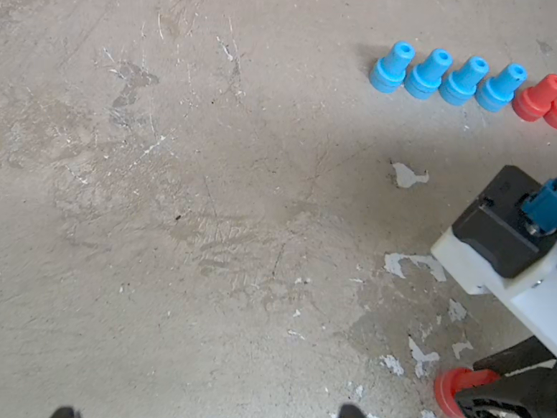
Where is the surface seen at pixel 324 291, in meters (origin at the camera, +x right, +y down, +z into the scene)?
(0.027, 0.049, 0.329)

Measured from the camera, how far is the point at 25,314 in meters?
0.262

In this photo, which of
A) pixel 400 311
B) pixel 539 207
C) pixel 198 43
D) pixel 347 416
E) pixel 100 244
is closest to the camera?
pixel 347 416

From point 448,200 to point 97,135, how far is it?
26.8 centimetres

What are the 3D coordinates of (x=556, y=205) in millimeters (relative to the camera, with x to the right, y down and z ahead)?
(104, -3, 203)

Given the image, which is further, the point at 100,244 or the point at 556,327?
the point at 100,244

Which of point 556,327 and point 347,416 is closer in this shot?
point 347,416

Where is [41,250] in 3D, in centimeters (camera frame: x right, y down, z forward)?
(-14.4, 2.3, 27.8)

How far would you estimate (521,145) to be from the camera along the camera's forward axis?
447 millimetres

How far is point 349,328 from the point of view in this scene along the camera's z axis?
1.062 feet

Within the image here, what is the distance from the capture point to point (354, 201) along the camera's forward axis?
0.367 m

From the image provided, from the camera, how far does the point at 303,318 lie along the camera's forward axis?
1.039ft

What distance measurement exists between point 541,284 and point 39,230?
0.260m

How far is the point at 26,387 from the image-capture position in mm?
249

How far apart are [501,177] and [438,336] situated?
0.153 meters

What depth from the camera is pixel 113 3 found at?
373 millimetres

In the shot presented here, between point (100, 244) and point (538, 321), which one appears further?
point (100, 244)

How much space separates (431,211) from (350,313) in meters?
0.108

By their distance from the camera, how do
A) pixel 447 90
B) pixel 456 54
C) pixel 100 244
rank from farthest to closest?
pixel 456 54 → pixel 447 90 → pixel 100 244

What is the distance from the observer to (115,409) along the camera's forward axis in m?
0.260

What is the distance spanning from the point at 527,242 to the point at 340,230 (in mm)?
155

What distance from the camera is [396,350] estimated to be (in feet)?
1.078

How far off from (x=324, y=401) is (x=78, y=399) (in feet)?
0.457
